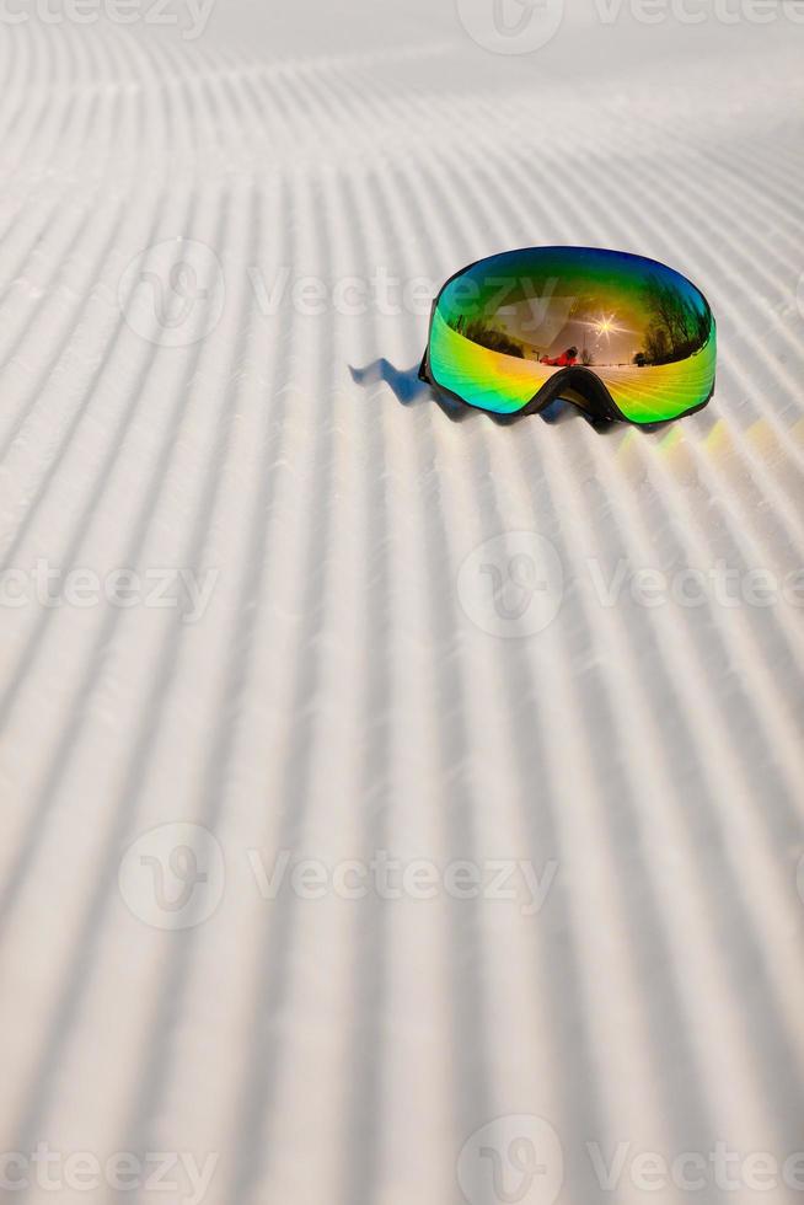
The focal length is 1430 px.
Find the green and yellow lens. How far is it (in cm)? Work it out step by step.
Location: (573, 331)
Endpoints: (433, 323), (716, 341)
Size in the image = √((716 - 433)² + (341 - 323)²) = 284 px
Actual size ≈ 16.5 cm
Depth = focal length · actual size / size in the image = 1430 · 16.5 / 284 = 83.1 cm
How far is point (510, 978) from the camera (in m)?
0.559
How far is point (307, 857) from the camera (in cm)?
59.1
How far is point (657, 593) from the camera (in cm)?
70.9
